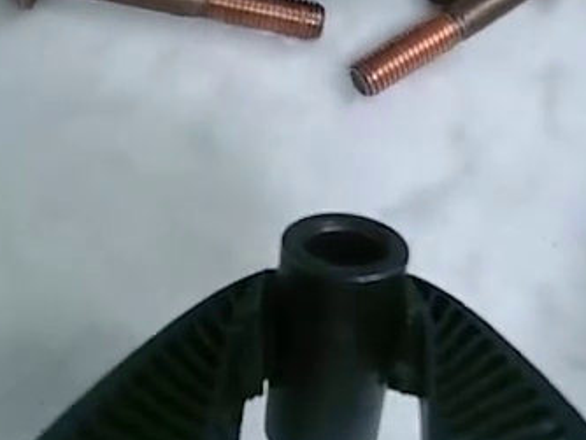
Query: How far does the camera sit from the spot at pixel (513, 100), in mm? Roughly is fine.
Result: 190 mm
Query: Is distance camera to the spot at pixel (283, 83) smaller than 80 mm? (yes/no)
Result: no
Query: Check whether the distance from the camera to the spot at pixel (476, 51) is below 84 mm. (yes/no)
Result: no
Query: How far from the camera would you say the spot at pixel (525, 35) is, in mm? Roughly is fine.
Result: 195 mm
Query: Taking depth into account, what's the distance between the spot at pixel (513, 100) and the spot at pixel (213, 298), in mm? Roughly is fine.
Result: 103 mm
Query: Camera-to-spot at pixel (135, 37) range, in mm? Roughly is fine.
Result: 182 mm
